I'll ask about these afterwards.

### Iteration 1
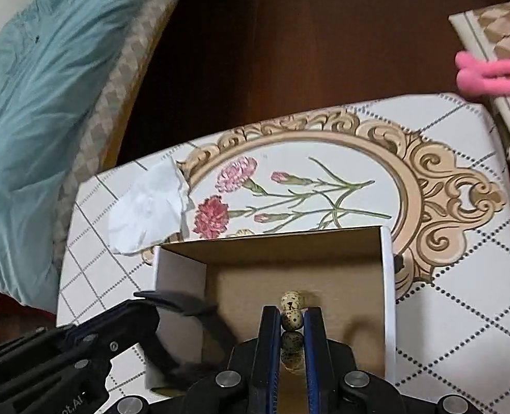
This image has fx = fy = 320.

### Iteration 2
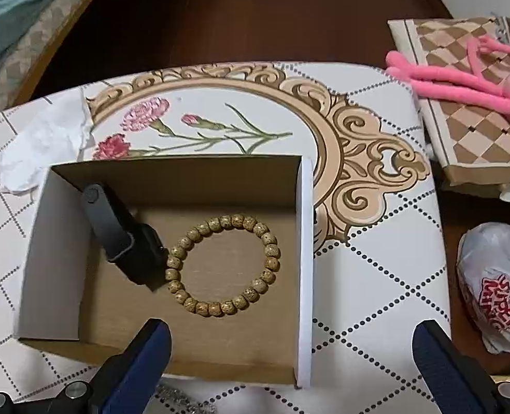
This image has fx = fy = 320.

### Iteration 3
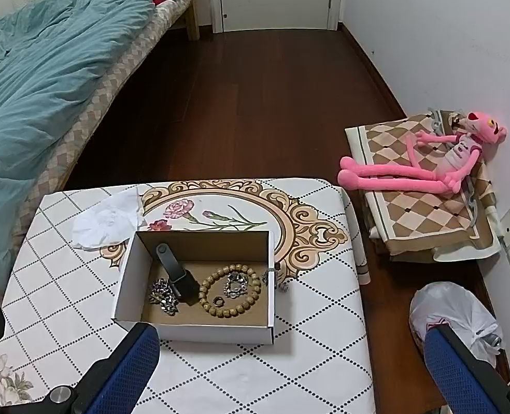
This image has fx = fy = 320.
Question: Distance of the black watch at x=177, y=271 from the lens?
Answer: 14.5 inches or so.

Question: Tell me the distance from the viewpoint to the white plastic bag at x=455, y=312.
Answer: Estimated at 24.6 inches.

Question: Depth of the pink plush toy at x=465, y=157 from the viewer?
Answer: I'd say 27.0 inches.

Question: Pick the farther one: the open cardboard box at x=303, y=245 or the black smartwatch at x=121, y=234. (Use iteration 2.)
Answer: The black smartwatch, it's more distant.

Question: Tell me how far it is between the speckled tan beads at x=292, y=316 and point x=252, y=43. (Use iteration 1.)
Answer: Somewhere around 48.1 inches.

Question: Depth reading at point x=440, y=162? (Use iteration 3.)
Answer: The depth is 30.2 inches.

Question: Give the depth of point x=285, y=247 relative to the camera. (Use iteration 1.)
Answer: Depth: 9.1 inches.

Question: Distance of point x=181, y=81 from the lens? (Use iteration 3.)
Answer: 65.3 inches from the camera.

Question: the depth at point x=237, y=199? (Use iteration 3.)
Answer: 19.6 inches or so.

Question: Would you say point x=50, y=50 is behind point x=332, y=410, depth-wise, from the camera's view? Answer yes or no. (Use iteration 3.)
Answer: yes

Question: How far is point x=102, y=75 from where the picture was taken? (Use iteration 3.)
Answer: Approximately 32.2 inches.

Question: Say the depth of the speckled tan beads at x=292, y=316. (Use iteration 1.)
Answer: About 4.7 inches from the camera.

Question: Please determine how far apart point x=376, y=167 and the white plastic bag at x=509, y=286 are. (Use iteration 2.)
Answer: Around 17.2 inches.

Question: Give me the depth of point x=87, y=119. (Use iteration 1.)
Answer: Roughly 21.4 inches from the viewpoint.

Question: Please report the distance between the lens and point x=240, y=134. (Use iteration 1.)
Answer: 13.7 inches from the camera.

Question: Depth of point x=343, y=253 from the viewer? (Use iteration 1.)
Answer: 9.1 inches or so.

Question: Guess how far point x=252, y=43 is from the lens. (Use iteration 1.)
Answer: That's 44.5 inches.

